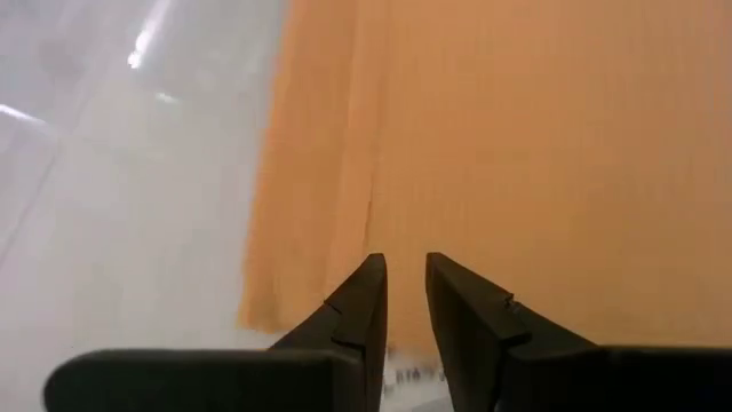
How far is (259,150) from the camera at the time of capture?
175mm

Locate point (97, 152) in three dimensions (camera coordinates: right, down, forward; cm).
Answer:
(-14.5, -3.0, 19.5)

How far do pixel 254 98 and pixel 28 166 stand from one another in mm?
140

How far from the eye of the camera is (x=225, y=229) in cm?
17.0

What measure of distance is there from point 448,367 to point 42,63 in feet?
0.917

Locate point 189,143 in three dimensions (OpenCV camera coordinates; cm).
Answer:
(-8.9, -3.3, 18.3)

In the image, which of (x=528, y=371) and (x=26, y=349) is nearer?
(x=528, y=371)

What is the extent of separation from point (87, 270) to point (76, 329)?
28 millimetres

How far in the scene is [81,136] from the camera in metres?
0.200

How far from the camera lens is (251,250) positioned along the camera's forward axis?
6.56 inches

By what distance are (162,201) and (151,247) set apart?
0.023 meters

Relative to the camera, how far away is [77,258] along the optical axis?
185 millimetres

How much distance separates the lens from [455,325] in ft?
0.255

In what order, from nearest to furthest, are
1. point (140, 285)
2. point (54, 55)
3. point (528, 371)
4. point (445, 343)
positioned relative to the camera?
point (528, 371) → point (445, 343) → point (140, 285) → point (54, 55)

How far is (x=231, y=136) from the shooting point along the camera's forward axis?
17.9 centimetres

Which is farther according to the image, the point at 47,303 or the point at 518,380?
the point at 47,303

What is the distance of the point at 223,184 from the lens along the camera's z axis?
175 mm

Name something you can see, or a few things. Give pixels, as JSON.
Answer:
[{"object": "towel", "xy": [515, 137]}]
